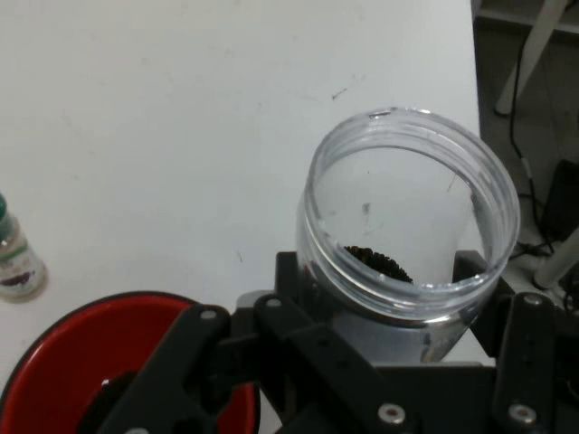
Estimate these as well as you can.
Query: Depth of the spot at column 306, row 66 from the viewer in inches?
Result: The depth is 22.6 inches.
Query: What's the distance from my viewpoint to the spice bottle at pixel column 15, row 261 in inches?
Result: 15.0 inches.
Query: So which is further, the spot at column 31, row 50 or the red bowl at pixel column 62, row 352?
Result: The spot at column 31, row 50 is the farther one.
Query: Camera-wise, the spot at column 134, row 327 or the spot at column 132, row 259, which is closer?
Result: The spot at column 134, row 327, by the look of it.
